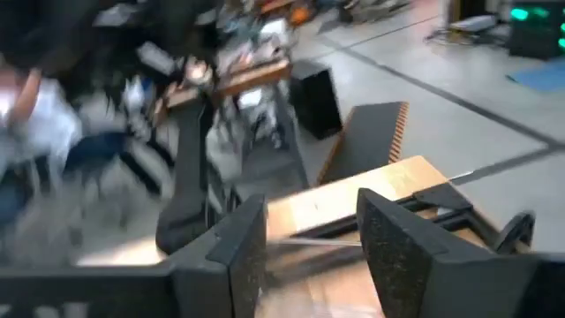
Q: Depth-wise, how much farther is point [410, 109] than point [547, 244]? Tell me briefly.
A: Seen from the camera, point [410, 109] lies further off than point [547, 244] by about 3.8 ft.
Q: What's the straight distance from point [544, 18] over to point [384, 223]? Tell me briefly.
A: In the real scene, point [544, 18] and point [384, 223] are separated by 10.0 ft, point to point.
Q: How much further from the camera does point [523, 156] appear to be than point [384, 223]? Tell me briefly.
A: Point [523, 156] is more remote from the camera than point [384, 223] by 4.8 ft.
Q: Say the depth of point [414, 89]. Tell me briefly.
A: Point [414, 89] sits 8.4 ft from the camera.
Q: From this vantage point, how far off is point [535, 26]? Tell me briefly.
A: From the lens, point [535, 26] is about 7.3 ft away.
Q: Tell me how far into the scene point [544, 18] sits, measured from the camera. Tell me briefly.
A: The range from the camera to point [544, 18] is 7.1 ft.
